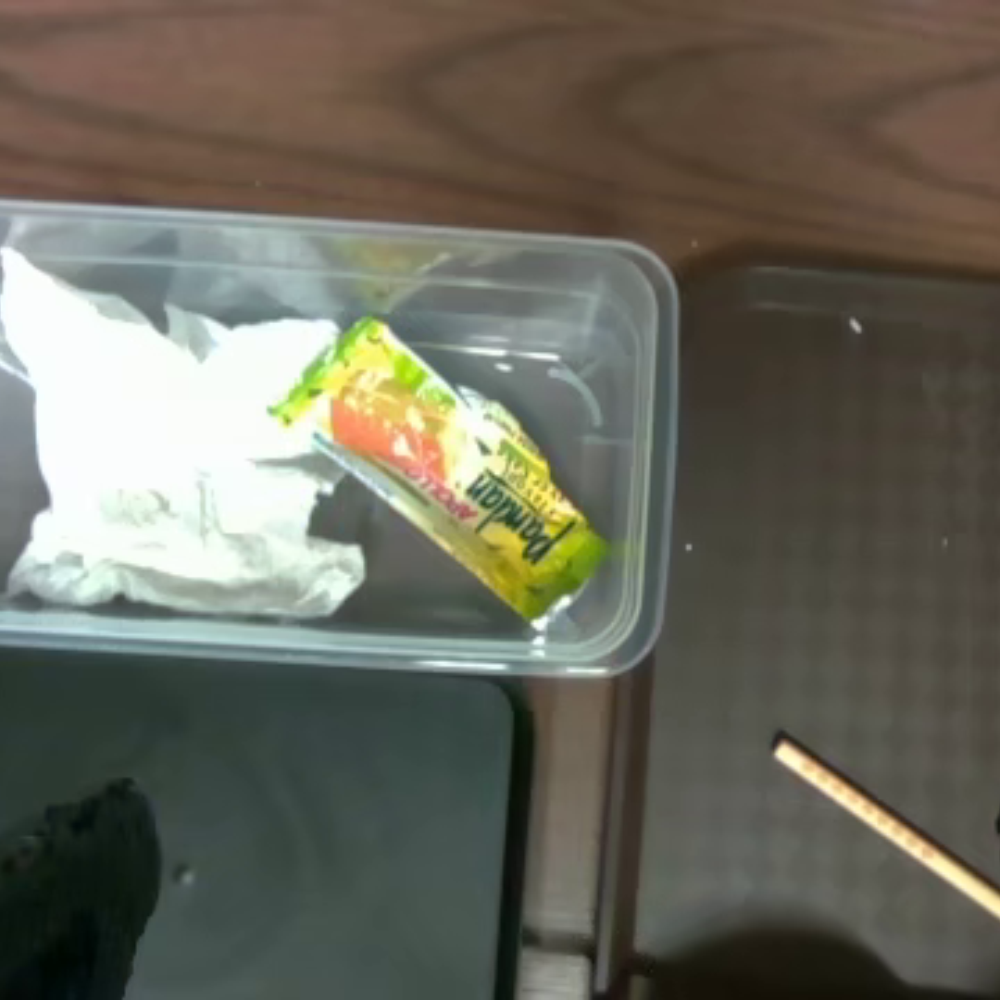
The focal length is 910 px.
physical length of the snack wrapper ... 13 centimeters.
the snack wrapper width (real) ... 6 centimeters.
